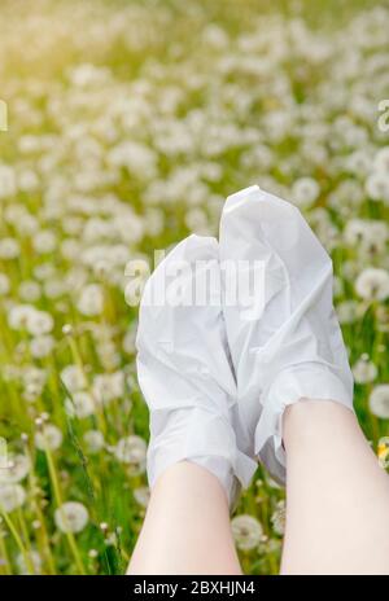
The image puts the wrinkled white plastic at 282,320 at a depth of 1413 mm.
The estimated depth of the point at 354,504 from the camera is 1145 mm.
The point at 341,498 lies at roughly 1158 mm from the camera.
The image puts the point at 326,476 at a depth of 1184 mm.
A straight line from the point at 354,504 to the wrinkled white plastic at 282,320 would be 299 mm long.
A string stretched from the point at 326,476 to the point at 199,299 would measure 313 mm.
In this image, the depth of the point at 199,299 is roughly 1454 mm.
